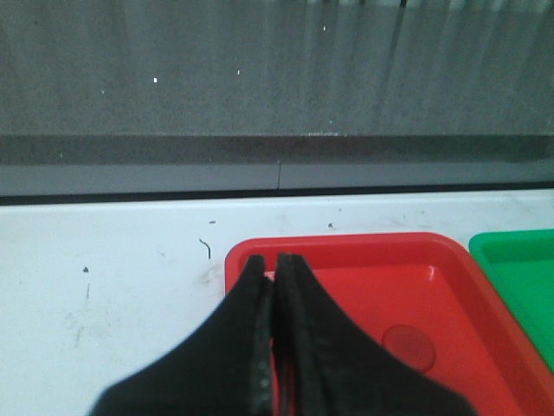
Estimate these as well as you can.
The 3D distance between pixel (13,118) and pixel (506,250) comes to 0.59 m.
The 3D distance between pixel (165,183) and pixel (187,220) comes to 0.06 m.
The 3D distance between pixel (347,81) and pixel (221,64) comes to 0.21 m.
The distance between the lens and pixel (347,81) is 0.68 m.
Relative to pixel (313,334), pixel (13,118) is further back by 0.42 m.
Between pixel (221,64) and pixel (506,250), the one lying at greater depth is pixel (221,64).
